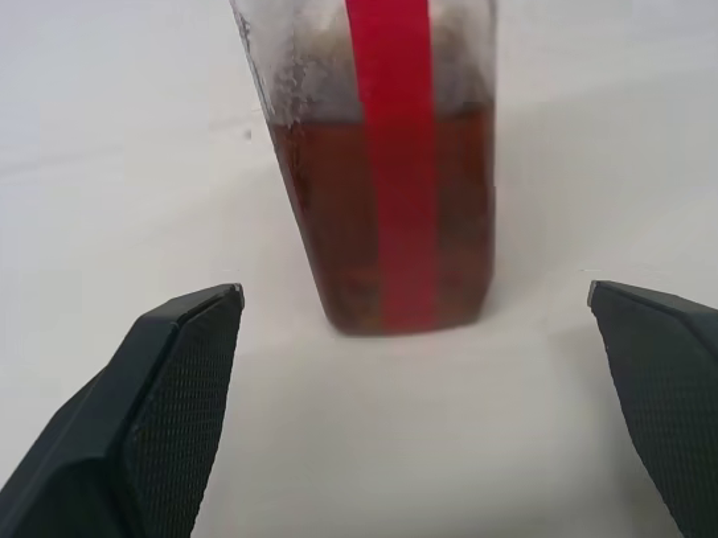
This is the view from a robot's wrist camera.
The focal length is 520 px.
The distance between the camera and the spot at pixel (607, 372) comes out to 4.1in.
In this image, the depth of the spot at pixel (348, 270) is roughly 4.4in.
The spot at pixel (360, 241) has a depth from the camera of 4.2in.
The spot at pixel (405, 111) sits 3.5in from the camera.
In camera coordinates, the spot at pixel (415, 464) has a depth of 3.9in.
